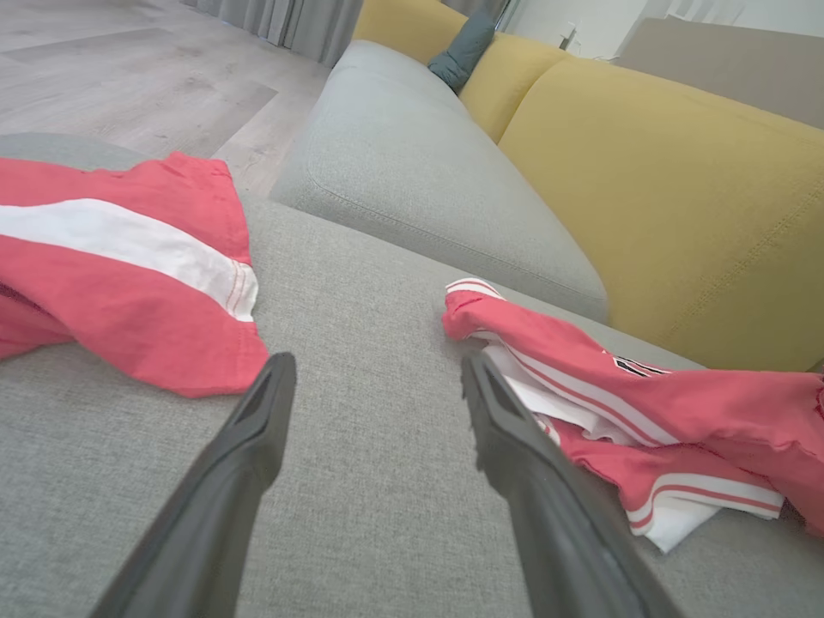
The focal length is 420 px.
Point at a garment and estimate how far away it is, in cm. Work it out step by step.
Location: (705, 440)
Edge pixels: (642, 534), (688, 371)
Apparent size = √((688 − 642)² + (534 − 371)²) = 169 px
True size ≈ 9.7 cm
Distance from the camera = focal length × true size ÷ apparent size = 420 × 9.7 ÷ 169 = 24.1 cm
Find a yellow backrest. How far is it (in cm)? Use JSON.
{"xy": [743, 221], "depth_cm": 56.0}
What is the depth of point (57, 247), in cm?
16.9
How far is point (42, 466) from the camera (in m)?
0.144
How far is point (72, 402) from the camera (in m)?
0.164
